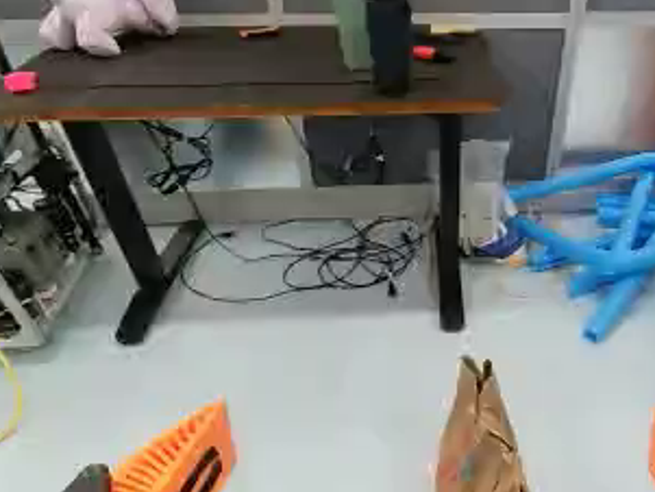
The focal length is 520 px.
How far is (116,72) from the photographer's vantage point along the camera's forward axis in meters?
1.321

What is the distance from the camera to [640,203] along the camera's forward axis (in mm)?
1501

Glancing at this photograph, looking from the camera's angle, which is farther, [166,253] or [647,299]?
[166,253]

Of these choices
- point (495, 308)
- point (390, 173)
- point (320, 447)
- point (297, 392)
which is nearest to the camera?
point (320, 447)

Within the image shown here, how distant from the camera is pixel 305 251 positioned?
181.3cm

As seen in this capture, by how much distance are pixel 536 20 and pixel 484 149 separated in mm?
438

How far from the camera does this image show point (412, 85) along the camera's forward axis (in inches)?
44.38

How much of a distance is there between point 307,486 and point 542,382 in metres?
0.610

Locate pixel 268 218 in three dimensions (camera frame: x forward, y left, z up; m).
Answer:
(2.004, 0.198, 0.089)

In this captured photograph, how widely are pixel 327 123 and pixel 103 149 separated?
644 millimetres

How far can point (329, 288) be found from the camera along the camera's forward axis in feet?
5.335

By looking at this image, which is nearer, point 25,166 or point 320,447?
point 320,447

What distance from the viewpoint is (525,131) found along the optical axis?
173.4cm

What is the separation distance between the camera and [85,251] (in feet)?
5.973

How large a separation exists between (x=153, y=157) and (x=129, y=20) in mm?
458

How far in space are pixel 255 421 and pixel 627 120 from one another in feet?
4.937

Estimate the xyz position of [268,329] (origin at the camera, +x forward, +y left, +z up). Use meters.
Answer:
(1.512, 0.157, -0.239)

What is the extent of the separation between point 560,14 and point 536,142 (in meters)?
0.395

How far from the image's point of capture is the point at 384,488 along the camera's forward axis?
1.041 m

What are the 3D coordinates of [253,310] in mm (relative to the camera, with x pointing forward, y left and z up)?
(1595, 207, -194)

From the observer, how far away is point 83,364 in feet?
4.895

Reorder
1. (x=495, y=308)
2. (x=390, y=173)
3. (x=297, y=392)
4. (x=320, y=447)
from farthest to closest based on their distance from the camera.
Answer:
1. (x=390, y=173)
2. (x=495, y=308)
3. (x=297, y=392)
4. (x=320, y=447)
